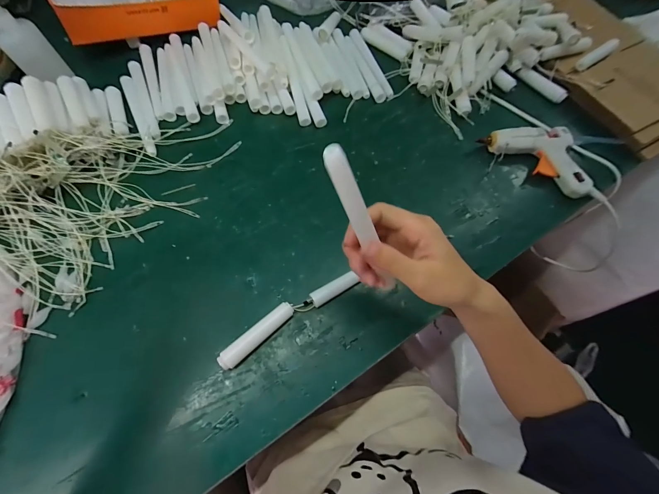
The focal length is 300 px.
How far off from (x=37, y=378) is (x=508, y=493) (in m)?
0.45

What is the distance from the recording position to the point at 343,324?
337 mm

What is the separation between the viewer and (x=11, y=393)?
0.995 feet

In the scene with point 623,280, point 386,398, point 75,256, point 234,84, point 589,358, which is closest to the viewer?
point 75,256

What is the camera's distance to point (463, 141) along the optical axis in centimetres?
43.6

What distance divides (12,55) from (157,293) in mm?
362

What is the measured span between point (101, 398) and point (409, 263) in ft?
1.09

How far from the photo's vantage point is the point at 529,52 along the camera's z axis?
1.466 feet

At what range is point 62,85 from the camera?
1.301ft

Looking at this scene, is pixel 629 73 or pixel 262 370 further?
pixel 629 73

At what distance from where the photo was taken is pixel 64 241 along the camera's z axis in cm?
36.0

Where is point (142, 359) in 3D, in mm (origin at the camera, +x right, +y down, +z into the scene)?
(-198, 119, 321)

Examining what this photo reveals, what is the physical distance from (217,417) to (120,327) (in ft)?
0.48

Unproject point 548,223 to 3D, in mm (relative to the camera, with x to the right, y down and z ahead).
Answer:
(278, -30, 386)

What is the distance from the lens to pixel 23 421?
0.30 meters

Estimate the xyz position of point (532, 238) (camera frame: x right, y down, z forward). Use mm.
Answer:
(251, -11, 375)

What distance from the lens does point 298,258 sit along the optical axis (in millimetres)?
366

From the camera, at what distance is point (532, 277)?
31.87 inches

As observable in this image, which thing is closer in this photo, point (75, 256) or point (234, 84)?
point (75, 256)

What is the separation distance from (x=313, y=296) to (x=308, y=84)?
30.3 centimetres

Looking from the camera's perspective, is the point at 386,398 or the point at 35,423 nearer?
the point at 35,423

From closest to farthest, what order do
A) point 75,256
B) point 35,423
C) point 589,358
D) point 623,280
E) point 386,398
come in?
point 35,423 → point 75,256 → point 386,398 → point 623,280 → point 589,358

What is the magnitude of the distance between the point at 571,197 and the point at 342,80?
348mm
